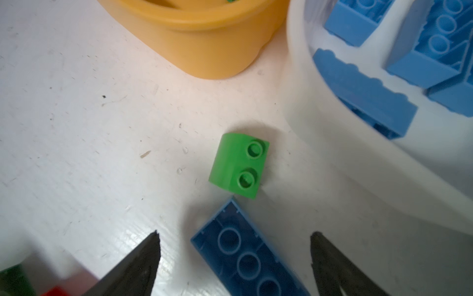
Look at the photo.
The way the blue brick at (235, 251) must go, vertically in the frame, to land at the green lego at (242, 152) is up.
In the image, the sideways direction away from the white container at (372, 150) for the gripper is left.
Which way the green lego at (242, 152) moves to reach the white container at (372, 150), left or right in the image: right.
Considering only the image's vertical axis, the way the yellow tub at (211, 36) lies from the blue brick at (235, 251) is up.
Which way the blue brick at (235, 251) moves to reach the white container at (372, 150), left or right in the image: right.
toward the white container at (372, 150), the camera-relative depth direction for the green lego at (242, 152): closer
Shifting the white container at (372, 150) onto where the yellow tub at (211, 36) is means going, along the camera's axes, 2.3 inches left, 1.9 inches up and 0.7 inches forward.
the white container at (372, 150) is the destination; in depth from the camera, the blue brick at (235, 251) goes closer
